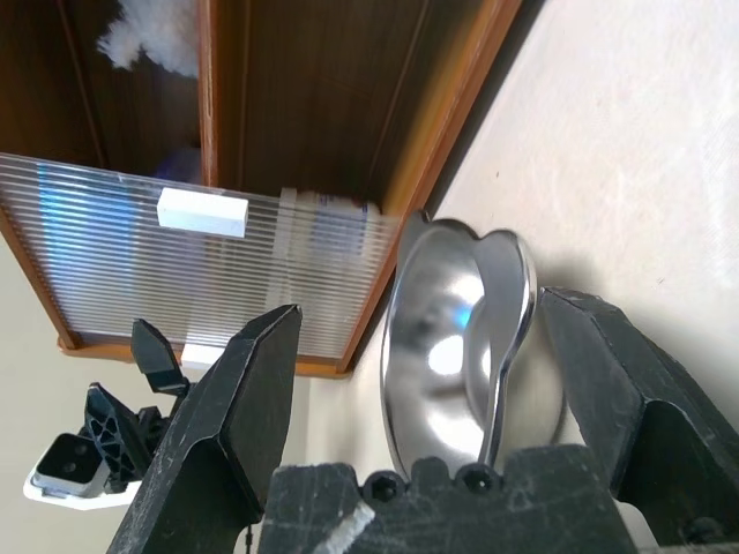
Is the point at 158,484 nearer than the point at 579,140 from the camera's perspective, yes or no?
Yes

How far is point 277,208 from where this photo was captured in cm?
34.2

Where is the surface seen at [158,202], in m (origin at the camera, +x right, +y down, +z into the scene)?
(-0.151, -0.055, 0.331)

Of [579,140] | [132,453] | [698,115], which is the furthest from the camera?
[132,453]

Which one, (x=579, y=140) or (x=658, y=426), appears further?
(x=579, y=140)

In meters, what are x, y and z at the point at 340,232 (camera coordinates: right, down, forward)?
(-0.019, -0.036, 0.364)

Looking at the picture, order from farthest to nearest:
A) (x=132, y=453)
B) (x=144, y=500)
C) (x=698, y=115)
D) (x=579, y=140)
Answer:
1. (x=132, y=453)
2. (x=579, y=140)
3. (x=698, y=115)
4. (x=144, y=500)

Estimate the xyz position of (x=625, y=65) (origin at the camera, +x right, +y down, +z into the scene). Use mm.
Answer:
(83, -67, 142)

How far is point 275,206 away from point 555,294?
0.268m

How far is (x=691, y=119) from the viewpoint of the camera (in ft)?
0.373

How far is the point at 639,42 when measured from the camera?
0.451ft

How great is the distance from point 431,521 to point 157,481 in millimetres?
38

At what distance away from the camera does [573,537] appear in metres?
0.053

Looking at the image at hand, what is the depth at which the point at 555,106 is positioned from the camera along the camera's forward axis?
180 mm

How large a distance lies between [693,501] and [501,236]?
7.9cm

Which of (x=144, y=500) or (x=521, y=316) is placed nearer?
(x=144, y=500)

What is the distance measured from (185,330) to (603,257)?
0.415 meters

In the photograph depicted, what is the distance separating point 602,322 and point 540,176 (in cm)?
11.4

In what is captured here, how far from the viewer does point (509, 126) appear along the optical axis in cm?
21.6

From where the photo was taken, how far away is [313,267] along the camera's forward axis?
1.285 feet

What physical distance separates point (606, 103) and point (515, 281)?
7.7cm

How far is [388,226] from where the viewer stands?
1.189ft

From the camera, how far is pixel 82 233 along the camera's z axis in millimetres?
355
